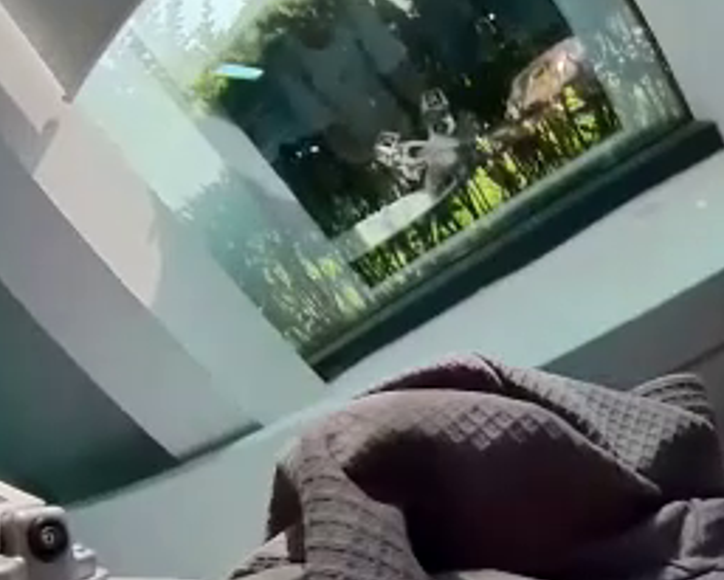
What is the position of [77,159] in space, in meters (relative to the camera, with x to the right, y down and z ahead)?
(-0.423, -0.205, 0.571)

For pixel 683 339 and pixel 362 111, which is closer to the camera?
pixel 683 339

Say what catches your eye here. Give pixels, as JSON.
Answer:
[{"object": "large window", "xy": [423, 128]}, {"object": "cloth", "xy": [423, 547]}]

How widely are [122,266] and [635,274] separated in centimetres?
66.3

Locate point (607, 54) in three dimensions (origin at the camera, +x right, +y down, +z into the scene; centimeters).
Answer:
(40.6, -41.4, 62.4)

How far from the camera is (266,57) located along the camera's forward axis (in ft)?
2.379

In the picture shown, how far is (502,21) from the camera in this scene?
2.095 ft

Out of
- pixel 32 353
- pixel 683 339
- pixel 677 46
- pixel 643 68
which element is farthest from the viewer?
pixel 32 353

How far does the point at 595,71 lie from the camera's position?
64.0cm

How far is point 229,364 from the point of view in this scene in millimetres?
610

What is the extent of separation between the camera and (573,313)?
18.97 inches

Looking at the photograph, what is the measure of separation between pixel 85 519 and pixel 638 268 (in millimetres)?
1041

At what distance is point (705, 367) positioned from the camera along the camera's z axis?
40.0 cm

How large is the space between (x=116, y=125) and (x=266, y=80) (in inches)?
10.87

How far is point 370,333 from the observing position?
80.3 centimetres

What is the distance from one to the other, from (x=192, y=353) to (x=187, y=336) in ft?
0.091

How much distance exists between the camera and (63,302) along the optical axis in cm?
55.9

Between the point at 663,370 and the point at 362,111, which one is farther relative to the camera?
the point at 362,111
